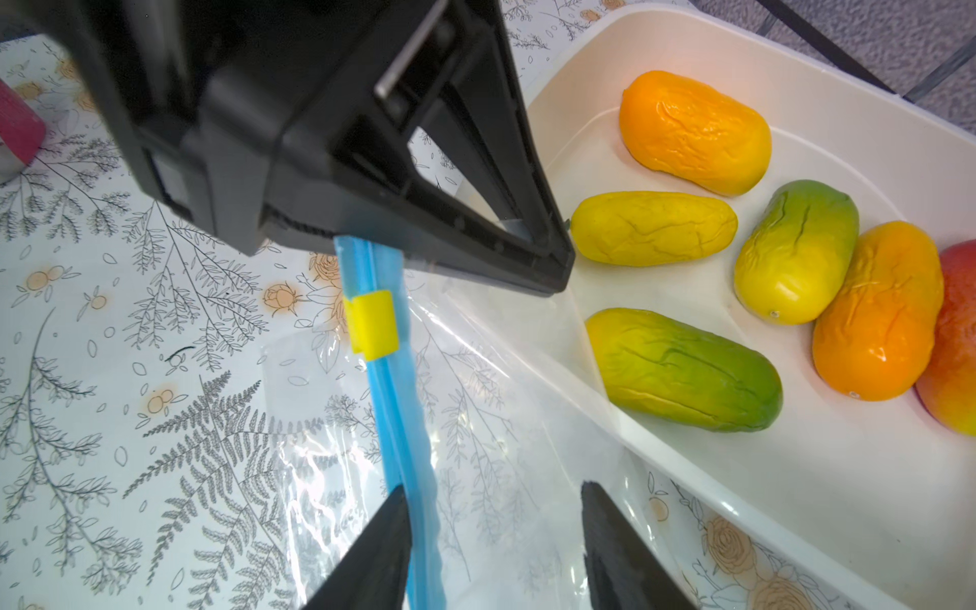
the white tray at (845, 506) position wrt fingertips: 20.8 cm to the right, 10.1 cm down, 7.1 cm forward
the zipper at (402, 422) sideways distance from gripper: 2.3 cm to the left
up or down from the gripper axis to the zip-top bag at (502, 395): down
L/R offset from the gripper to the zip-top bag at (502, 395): 0.5 cm to the right
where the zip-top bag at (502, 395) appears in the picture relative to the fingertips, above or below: above
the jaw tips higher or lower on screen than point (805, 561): higher
